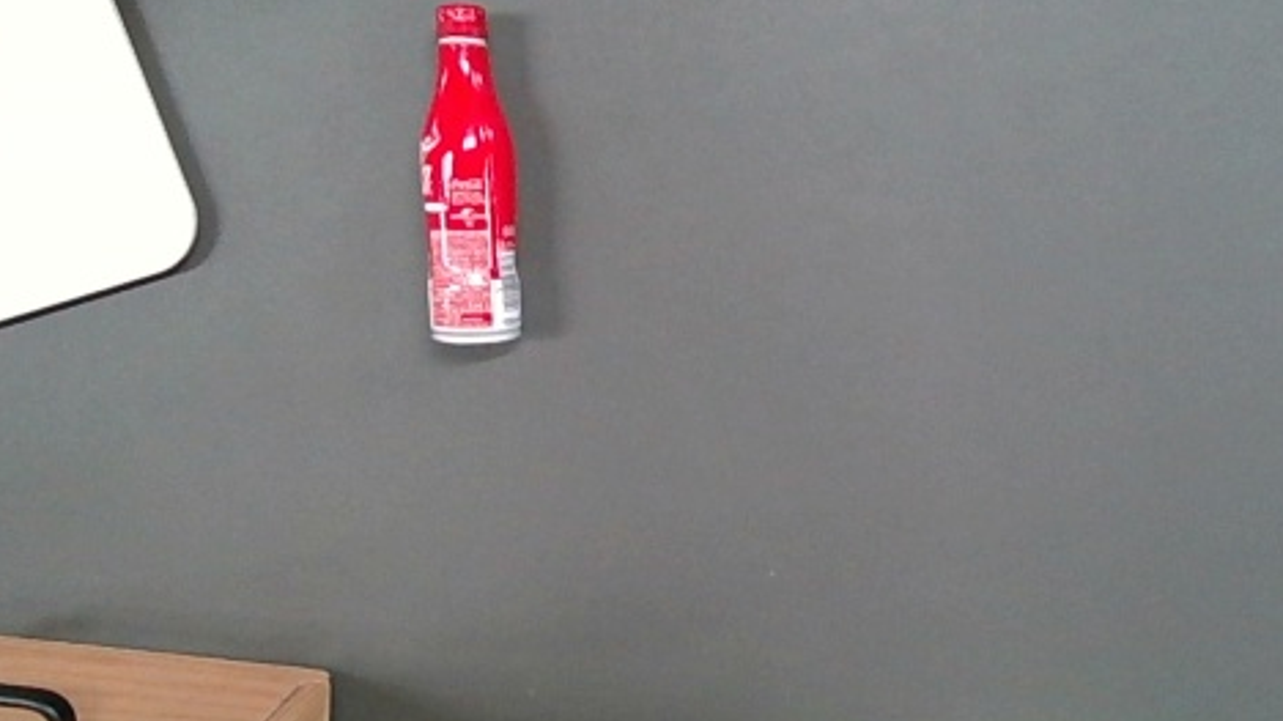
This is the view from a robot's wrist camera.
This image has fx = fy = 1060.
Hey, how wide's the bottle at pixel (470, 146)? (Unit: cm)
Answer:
5.0 centimeters
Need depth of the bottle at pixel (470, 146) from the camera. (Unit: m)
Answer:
0.591 meters
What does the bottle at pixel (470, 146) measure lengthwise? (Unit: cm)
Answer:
19.1 centimeters
